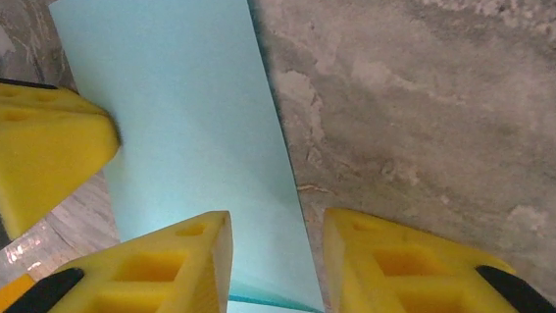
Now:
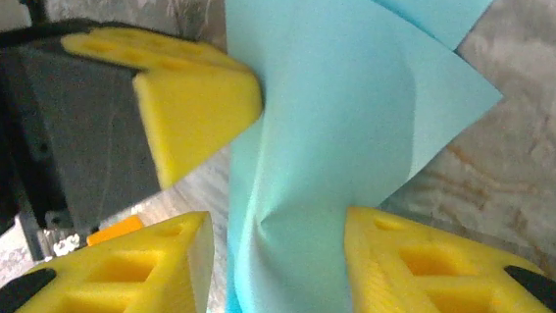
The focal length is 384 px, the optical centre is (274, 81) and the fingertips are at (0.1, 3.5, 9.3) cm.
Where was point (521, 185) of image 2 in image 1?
[307, 186]
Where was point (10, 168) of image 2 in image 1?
out of view
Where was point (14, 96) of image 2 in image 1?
out of view
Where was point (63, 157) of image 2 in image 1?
out of view
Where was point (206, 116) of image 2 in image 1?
[54, 159]
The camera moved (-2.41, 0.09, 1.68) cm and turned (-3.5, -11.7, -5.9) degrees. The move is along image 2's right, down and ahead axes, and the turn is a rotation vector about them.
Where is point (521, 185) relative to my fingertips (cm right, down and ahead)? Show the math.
Same point in image 1: (307, 186)
Lens distortion: small
Corrected for the turn = (307, 186) rotated by (3.5, 11.7, 5.9) degrees = (377, 171)
Disparity in x = 377 − 521 = -144 px
Pixels from centre = 377 − 274 = 103 px
Depth = (focal length × move right − pixels from centre × move ahead) ÷ disparity = (384 × (-2.41) − 103 × 1.68) ÷ (-144) = (-925.44 − 173.04) ÷ (-144) = -1098.48 ÷ (-144) = 7.6 cm
Right of the camera = (x − centre x) × depth ÷ focal length = (521 − 274) × 7.6 ÷ 384 = 4.9 cm
Down from the camera = (y − centre y) × depth ÷ focal length = (185 − 81) × 7.6 ÷ 384 = 2.1 cm
From the fingertips = (right, down, depth) − fingertips = (4.9, 2.1, 7.6) − (0.1, 3.5, 9.3) = (4.8, -1.4, -1.7) cm
Between the fingers? no
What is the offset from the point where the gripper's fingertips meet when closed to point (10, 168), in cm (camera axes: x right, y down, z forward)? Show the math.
Same point in image 1: out of view, so can't triangulate
Depth ≈ 12.0 cm
Right of the camera ≈ -8.4 cm
Down from the camera ≈ 2.7 cm
From the fingertips = (right, down, depth) − fingertips = (-8.4, 2.7, 12.0) − (0.1, 3.5, 9.3) = (-8.5, -0.8, 2.7) cm
Between the fingers? no
